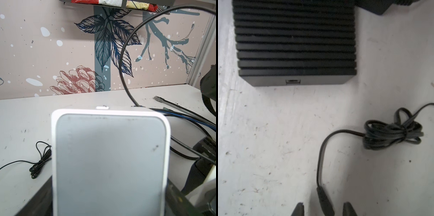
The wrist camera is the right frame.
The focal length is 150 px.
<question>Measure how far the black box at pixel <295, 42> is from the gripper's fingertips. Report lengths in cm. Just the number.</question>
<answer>9.6</answer>
